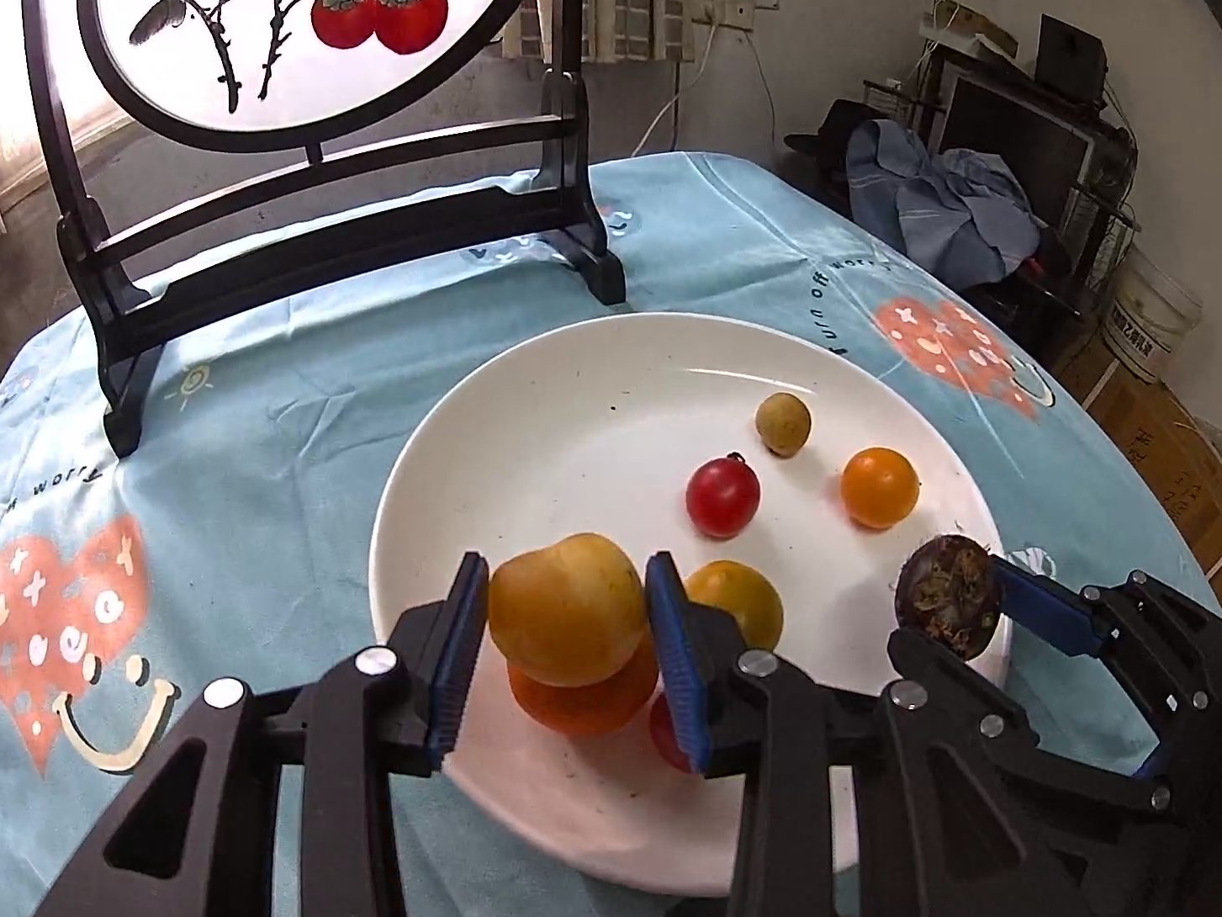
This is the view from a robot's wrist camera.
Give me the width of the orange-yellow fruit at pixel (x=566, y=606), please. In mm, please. Roughly 37 mm.
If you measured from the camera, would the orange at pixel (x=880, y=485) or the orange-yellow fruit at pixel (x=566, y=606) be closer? The orange-yellow fruit.
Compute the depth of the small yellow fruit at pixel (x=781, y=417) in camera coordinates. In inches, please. Roughly 8.9 in.
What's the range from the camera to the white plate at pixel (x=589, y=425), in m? Roughly 0.247 m.
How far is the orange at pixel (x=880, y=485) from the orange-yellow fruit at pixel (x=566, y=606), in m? Roughly 0.155 m.
